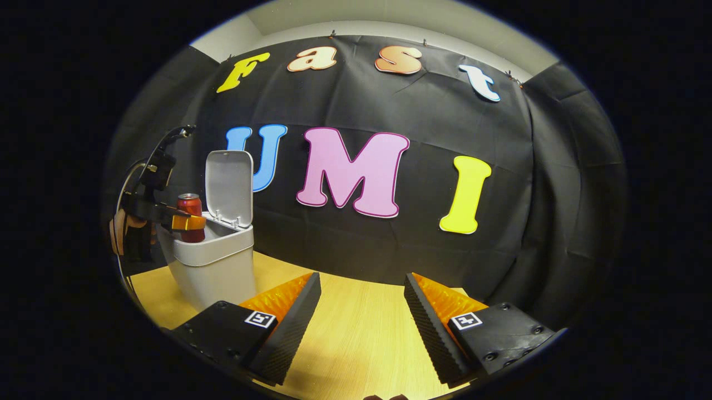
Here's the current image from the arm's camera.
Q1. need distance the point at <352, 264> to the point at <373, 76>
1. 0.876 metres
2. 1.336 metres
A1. 1. 0.876 metres

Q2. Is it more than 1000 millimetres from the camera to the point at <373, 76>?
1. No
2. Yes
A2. 1. No

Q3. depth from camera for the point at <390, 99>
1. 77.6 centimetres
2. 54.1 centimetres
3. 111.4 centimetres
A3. 2. 54.1 centimetres

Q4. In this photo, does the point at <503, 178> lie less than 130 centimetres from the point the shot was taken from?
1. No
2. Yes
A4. 2. Yes

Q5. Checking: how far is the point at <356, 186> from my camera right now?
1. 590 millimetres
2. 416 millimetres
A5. 1. 590 millimetres

